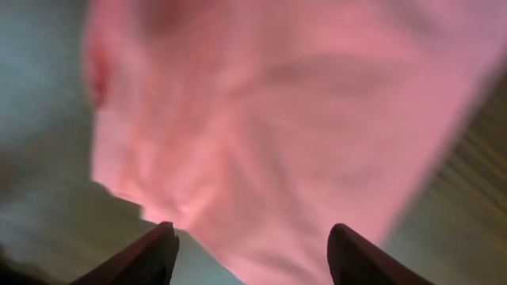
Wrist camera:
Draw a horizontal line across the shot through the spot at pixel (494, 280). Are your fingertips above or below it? above
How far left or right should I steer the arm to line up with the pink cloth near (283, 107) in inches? right by 0.9
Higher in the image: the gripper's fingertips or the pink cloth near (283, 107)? the pink cloth near (283, 107)
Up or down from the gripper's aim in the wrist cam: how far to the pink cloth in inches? up by 0.7
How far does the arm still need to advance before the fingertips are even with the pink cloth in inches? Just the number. 4.0
